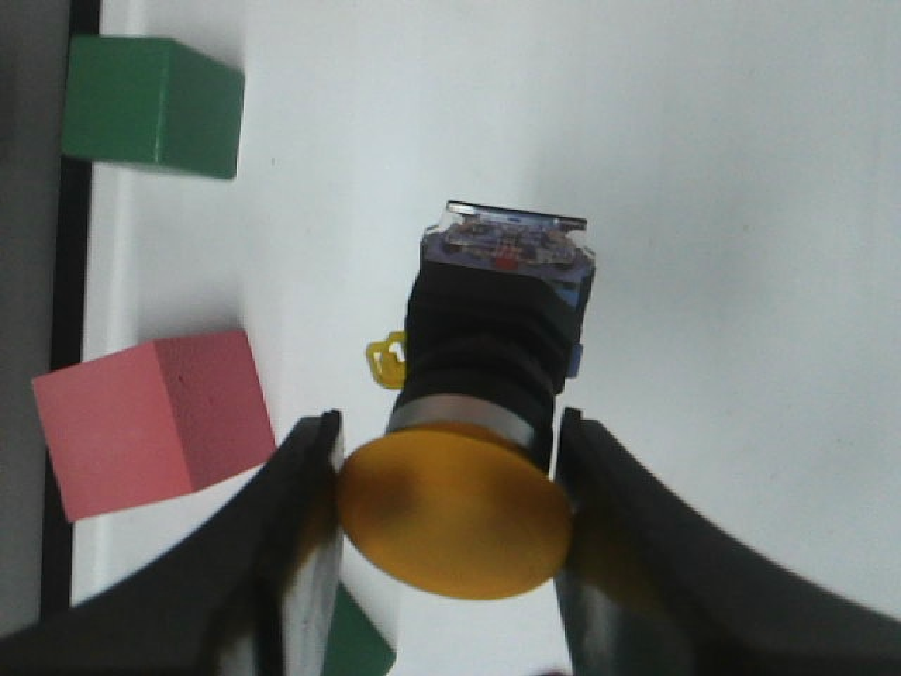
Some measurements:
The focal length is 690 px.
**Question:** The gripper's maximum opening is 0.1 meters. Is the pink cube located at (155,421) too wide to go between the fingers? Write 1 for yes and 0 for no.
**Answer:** 0

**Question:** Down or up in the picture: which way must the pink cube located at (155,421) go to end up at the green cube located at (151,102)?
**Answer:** up

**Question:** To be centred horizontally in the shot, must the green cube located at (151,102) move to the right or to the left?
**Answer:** right

